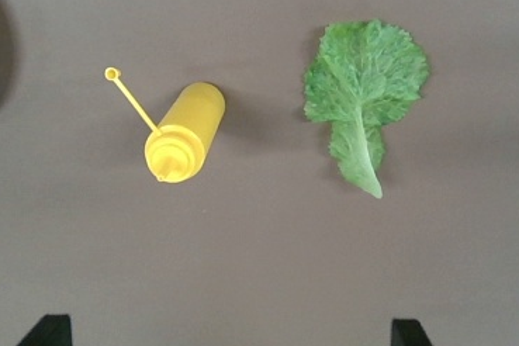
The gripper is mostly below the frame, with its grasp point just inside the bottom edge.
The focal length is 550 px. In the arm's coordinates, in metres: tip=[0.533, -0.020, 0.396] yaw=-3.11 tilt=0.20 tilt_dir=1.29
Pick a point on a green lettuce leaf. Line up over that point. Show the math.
Green lettuce leaf: pixel (363, 80)
Where the gripper would land: (281, 70)
Gap right in the image ≈ 0.079 m
Gap up in the image ≈ -0.006 m
Image right, in the arm's axes = (cos(yaw), sin(yaw)) = (cos(-3.11), sin(-3.11)) = (-1.000, -0.032)
Image up, in the arm's axes = (-sin(yaw), cos(yaw)) = (0.032, -1.000)
Move = gap right * image right + gap up * image up = 0.079 * (-1.000, -0.032) + (-0.006) * (0.032, -1.000) = (-0.079, 0.003) m
New position = tip + move = (0.533, -0.020) + (-0.079, 0.003) = (0.454, -0.017) m
Length of the move = sqrt((-0.079)^2 + 0.003^2) = 0.079 m
Lined up already (within 0.02 m)? 0.079 >= 0.02, so no
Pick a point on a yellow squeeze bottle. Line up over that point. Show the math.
Yellow squeeze bottle: pixel (179, 144)
Where the gripper would land: (281, 70)
Gap right in the image ≈ -0.073 m
Gap up in the image ≈ -0.027 m
Image right, in the arm's axes = (cos(yaw), sin(yaw)) = (cos(-3.11), sin(-3.11)) = (-1.000, -0.032)
Image up, in the arm's axes = (-sin(yaw), cos(yaw)) = (0.032, -1.000)
Move = gap right * image right + gap up * image up = -0.073 * (-1.000, -0.032) + (-0.027) * (0.032, -1.000) = (0.072, 0.029) m
New position = tip + move = (0.533, -0.020) + (0.072, 0.029) = (0.605, 0.009) m
Length of the move = sqrt(0.072^2 + 0.029^2) = 0.078 m
Lined up already (within 0.02 m)? 0.078 >= 0.02, so no
